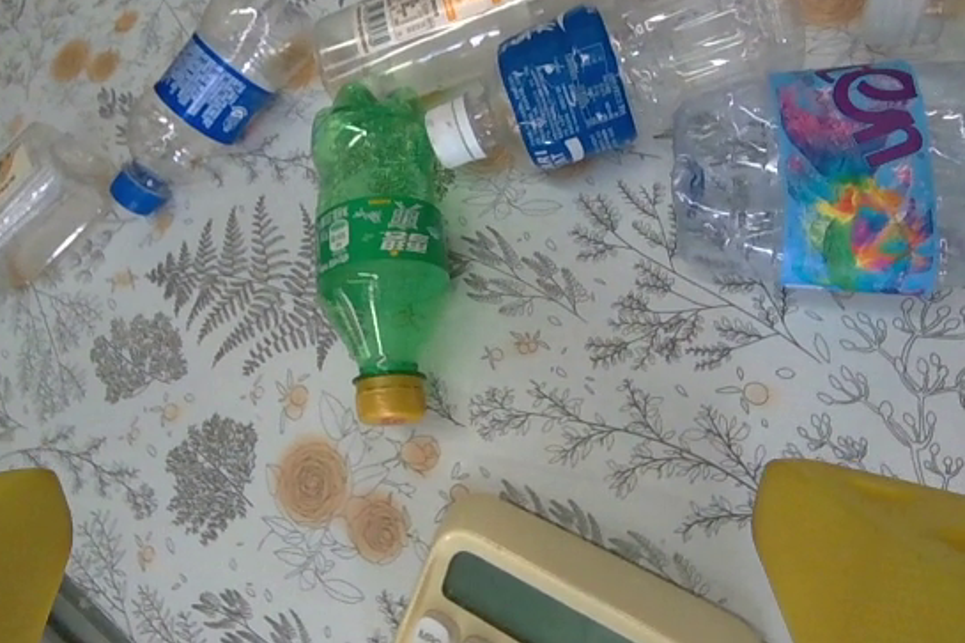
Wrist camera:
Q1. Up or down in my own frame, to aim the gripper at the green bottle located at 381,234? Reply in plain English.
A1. For pointing at the green bottle located at 381,234, the required vertical shift in the tool frame is down.

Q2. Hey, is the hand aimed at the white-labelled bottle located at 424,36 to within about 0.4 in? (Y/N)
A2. N

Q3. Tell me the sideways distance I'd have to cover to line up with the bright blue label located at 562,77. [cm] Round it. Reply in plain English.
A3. Taken left-right from the claw, the bright blue label located at 562,77 is located 7 cm to the right.

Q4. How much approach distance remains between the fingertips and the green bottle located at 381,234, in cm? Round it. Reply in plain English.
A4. For the fingertips to be even with the green bottle located at 381,234, the arm must advance 20 cm.

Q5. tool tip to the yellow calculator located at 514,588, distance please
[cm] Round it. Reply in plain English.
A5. Straight-line range from the fingertips to the yellow calculator located at 514,588: 20 cm.

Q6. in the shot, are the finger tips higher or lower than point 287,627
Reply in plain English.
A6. The finger tips are higher in the shot.

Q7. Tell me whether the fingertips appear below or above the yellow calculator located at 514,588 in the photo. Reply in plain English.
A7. In the photo, the fingertips are above the yellow calculator located at 514,588.

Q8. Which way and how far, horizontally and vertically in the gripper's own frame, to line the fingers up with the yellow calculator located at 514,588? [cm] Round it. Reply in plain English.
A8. The sideways and vertical offset from the gripper's axis to the yellow calculator located at 514,588 is 4 cm to the right and 16 cm down.

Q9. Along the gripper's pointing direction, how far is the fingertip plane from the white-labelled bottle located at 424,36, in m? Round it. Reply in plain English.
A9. The fingertips would come level with the white-labelled bottle located at 424,36 after a forward move of 0.28 m.

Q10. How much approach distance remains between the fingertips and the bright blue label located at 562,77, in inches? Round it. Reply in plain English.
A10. In the pointing direction, the distance still to close between the jaws and the bright blue label located at 562,77 is 9 in.

